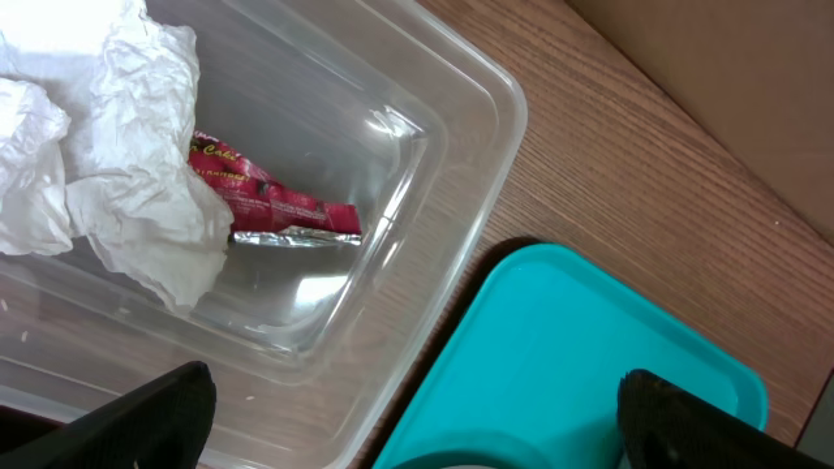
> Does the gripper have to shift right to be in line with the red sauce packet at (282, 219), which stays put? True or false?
False.
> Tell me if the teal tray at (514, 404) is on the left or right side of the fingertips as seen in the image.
Right.
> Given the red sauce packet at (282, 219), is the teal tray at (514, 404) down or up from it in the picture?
Down.
